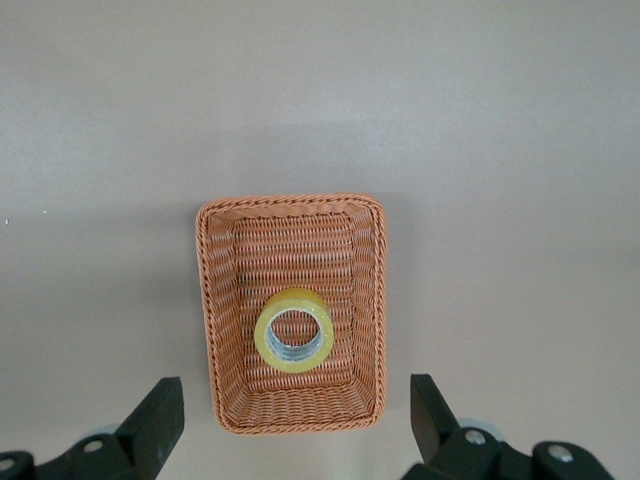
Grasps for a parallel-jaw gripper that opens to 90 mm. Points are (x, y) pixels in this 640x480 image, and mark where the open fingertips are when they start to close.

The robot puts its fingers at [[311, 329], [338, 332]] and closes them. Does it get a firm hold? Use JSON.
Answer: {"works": true}

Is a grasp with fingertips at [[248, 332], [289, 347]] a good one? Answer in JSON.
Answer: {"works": false, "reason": "finger_hits_object"}

